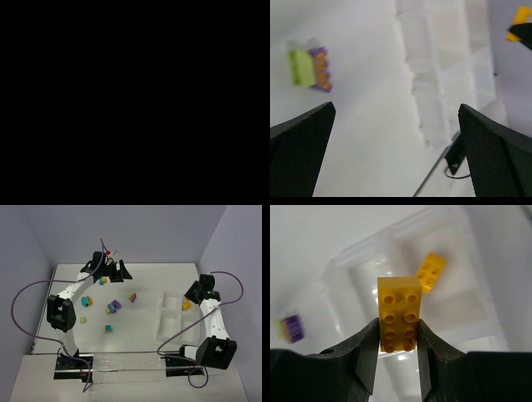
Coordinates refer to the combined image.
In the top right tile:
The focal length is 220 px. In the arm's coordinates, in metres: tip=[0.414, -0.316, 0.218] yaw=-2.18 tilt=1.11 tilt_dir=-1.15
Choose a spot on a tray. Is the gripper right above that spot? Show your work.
Tray: at (443, 46)
Spot straight below the gripper: (291, 91)
Offset right in the picture: about 0.312 m
Offset up in the picture: about 0.096 m
Picture right, in the arm's axes = (cos(yaw), sin(yaw)) = (cos(-2.18), sin(-2.18)) = (-0.572, -0.820)
Picture up, in the arm's axes = (-sin(yaw), cos(yaw)) = (0.820, -0.572)
Move = offset right * picture right + offset up * picture up = 0.312 * (-0.572, -0.820) + 0.096 * (0.820, -0.572) = (-0.100, -0.311) m
Target = tip + move = (0.414, -0.316) + (-0.100, -0.311) = (0.314, -0.627) m
Distance to move = sqrt((-0.100)^2 + (-0.311)^2) = 0.327 m
Lined up (within 0.02 m)? 0.327 >= 0.02, so no
